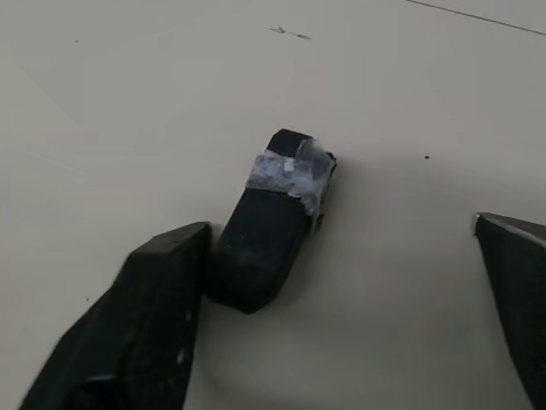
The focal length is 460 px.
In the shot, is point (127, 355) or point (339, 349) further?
point (339, 349)

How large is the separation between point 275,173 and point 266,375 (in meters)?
0.041

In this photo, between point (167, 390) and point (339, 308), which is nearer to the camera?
point (167, 390)

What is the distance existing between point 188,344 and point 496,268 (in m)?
0.059

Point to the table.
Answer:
(110, 47)

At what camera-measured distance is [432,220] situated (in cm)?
10.3

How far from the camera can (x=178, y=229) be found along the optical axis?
0.317 ft

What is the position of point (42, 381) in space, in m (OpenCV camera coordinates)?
(-0.030, 0.023, 0.062)

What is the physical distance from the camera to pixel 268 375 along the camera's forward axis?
93 millimetres

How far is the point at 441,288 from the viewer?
0.318ft

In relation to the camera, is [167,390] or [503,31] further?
[503,31]

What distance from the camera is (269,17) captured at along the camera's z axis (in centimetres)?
13.4

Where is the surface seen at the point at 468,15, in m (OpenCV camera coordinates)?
(0.057, -0.056, 0.128)

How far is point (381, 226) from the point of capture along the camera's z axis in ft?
0.340

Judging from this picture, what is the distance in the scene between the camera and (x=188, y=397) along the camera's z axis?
9.1 centimetres

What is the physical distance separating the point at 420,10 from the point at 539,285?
0.091 m

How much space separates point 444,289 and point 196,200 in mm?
60

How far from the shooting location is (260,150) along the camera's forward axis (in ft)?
0.373
